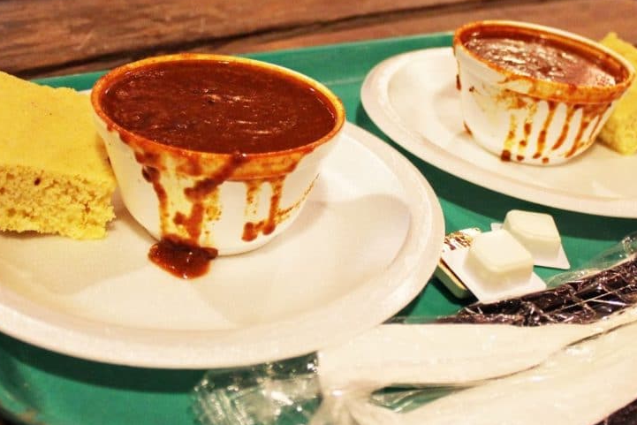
Need the camera-distance difference: the second foam plate at pixel [564, 186] minus the butter pat at pixel [500, 257]. Answer in a sentence.
That's about 127 mm.
I want to know how far the butter pat at pixel [500, 257] is from the white foam plate at pixel [213, 309]. Tell me briefly.
Around 129 mm, point to point.
Give me the range from the camera to the white foam plate at pixel [213, 309]. Tell me briefly.
Roughly 407 mm.
What's the camera depth reading for the point at [138, 352]? Tell me briefly.
Around 352 mm.
Looking at this photo, what's the depth of the cornbread slice at pixel [34, 160]? Answer in a sentence.
I'd say 410 mm.
